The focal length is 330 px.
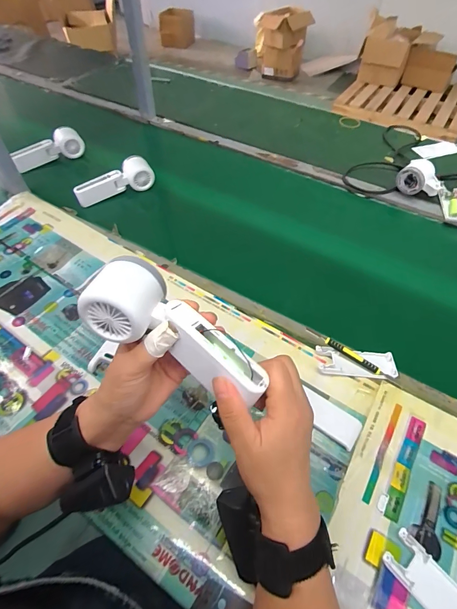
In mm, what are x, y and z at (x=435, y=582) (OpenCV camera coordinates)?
(200, 268, 321)

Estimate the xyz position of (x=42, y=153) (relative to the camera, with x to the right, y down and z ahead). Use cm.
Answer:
(-43.6, -35.3, 77.8)

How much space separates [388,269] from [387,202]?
0.219m

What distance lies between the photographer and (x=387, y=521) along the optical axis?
1.166 feet

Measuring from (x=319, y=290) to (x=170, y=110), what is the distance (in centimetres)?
78.4

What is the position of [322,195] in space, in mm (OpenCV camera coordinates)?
(212, -245, 748)

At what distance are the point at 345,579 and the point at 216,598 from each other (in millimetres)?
127

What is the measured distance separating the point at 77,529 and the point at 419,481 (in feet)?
1.640

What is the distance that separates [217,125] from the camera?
0.909 metres

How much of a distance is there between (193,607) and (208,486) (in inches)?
4.00

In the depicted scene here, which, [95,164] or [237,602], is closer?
[237,602]

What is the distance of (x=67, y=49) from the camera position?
127.7cm

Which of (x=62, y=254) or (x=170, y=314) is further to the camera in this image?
(x=62, y=254)

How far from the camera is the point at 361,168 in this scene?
780 mm

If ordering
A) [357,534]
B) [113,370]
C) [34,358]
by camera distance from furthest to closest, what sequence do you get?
[34,358]
[357,534]
[113,370]

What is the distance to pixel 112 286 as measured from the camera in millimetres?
259

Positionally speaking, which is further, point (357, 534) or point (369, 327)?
point (369, 327)

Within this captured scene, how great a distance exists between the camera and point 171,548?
0.336 metres

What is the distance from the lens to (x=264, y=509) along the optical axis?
25.4 centimetres

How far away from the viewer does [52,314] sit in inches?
20.47

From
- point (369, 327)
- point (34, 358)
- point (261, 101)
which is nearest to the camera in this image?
point (34, 358)

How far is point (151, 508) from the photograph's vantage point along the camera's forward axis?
359 millimetres

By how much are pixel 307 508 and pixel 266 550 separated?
0.044m
